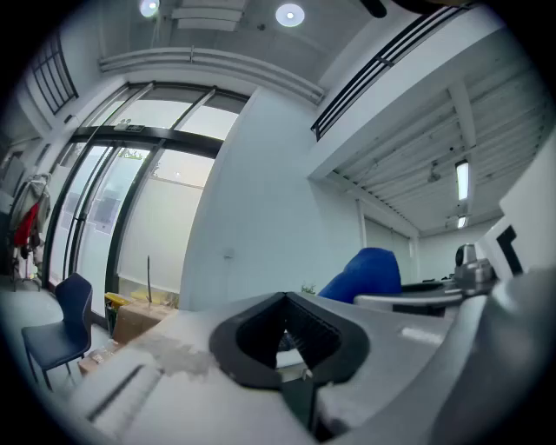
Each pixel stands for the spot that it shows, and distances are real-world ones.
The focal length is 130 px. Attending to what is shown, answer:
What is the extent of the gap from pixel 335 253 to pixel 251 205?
3.878 ft

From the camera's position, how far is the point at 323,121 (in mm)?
1759

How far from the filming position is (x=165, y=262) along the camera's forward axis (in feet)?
3.51

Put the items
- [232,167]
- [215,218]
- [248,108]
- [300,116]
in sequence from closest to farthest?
[215,218] → [232,167] → [248,108] → [300,116]

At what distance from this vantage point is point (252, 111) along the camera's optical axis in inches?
63.63

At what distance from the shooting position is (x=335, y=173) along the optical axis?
1858 millimetres

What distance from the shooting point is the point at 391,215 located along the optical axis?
7.795 ft

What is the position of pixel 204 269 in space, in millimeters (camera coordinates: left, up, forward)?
(647, -375, 980)

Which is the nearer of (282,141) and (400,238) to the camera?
(282,141)

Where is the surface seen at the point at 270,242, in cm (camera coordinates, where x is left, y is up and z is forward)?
(10.8, -16.5, 128.2)

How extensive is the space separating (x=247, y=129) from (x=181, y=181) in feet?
3.52

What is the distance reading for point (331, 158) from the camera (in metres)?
1.32

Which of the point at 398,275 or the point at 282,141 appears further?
the point at 282,141

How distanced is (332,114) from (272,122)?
3.161 feet

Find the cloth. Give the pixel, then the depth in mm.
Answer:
[364,271], 124 mm

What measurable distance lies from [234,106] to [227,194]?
6.995 feet

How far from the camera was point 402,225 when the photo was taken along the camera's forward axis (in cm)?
267.1

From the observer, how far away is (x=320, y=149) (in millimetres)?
1452
